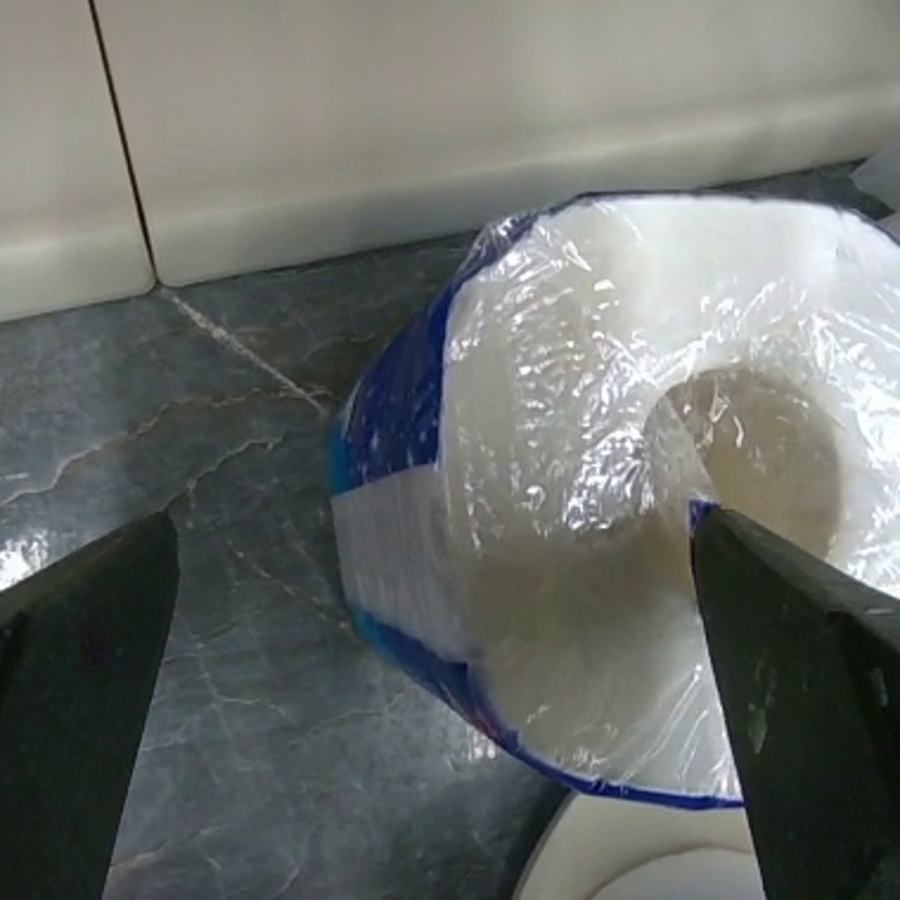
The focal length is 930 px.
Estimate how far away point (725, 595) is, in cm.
13.4
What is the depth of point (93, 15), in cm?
21.7
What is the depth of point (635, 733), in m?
0.144
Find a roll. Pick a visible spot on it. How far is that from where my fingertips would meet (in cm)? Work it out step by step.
Where the fingertips would meet: at (434, 536), depth: about 14.9 cm
Roll: at (628, 358), depth: about 14.9 cm
Forward = object depth - fingertip depth = 14.9 - 14.9 = 0.0 cm
Right of the fingertips: about 3.1 cm
Down from the fingertips: about -2.8 cm
Straight-line distance = sqrt(forward^2 + right^2 + down^2) = sqrt(0.0^2 + 3.1^2 + (-2.8)^2) = 4.2 cm
